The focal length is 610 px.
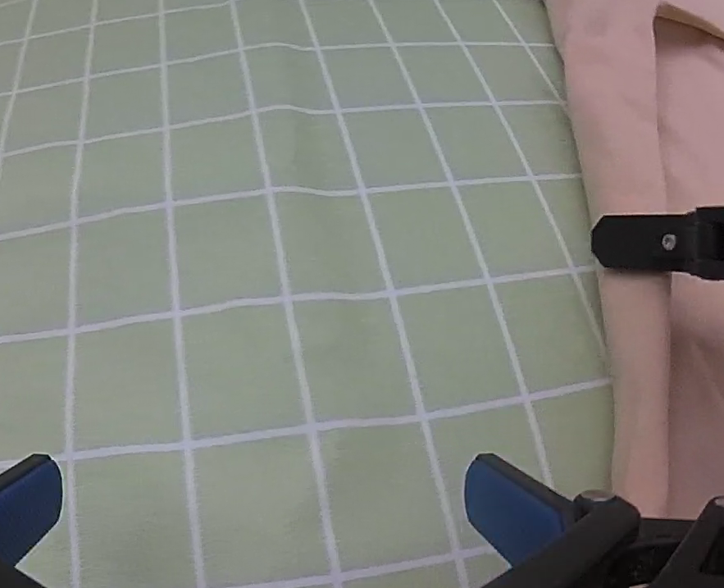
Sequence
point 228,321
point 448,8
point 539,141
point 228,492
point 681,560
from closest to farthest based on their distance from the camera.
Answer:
point 681,560
point 228,492
point 228,321
point 539,141
point 448,8

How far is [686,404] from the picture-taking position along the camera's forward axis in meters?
0.192

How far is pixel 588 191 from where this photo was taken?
235mm

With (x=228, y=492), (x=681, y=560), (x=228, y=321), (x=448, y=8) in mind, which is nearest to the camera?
(x=681, y=560)

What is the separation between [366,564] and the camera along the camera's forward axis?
6.11 inches

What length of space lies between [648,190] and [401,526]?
16.8 centimetres

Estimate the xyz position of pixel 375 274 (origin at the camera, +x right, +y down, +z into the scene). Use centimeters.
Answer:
(0.4, -0.7, 20.5)

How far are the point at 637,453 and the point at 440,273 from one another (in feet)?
0.293

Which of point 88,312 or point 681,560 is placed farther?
point 88,312

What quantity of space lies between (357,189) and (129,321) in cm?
9.5

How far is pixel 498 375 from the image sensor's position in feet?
0.626

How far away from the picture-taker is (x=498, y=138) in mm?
249

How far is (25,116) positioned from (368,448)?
201mm

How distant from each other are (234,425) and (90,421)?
0.044 meters

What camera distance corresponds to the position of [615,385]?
0.616ft

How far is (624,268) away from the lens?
7.58 inches

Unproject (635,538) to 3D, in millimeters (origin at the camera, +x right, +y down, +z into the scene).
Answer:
(45, 38, 85)

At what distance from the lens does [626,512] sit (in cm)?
8.8

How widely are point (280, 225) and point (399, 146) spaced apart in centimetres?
6.3

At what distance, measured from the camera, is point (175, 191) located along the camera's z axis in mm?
214

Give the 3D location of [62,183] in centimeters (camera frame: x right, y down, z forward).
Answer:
(-11.4, -4.4, 21.2)

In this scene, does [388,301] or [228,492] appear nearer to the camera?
[228,492]

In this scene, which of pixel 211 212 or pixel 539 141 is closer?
pixel 211 212
